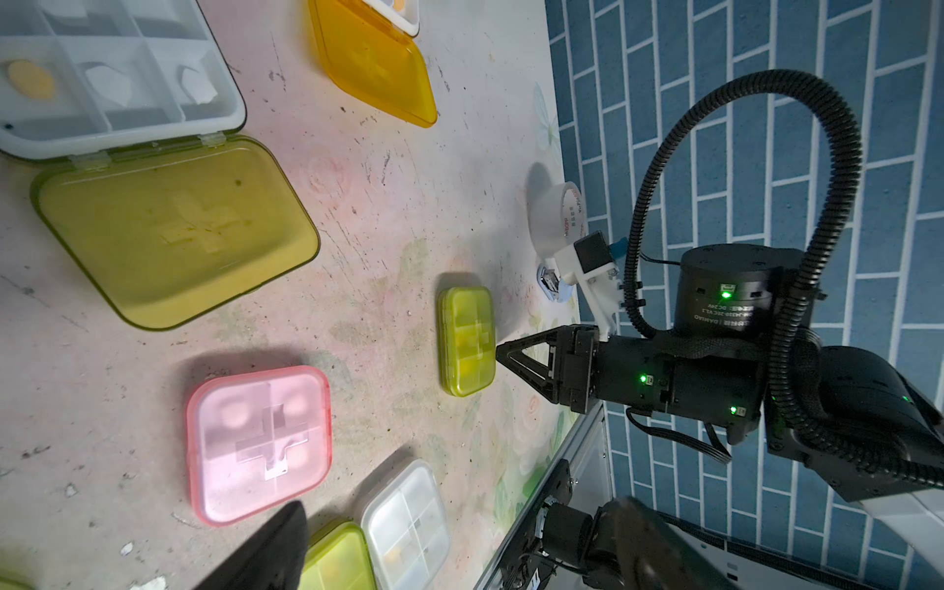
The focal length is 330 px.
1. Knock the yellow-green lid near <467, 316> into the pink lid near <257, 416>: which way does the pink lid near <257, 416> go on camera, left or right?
left
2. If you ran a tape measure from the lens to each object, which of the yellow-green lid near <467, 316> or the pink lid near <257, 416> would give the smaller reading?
the pink lid
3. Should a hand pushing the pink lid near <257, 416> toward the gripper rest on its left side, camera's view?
yes
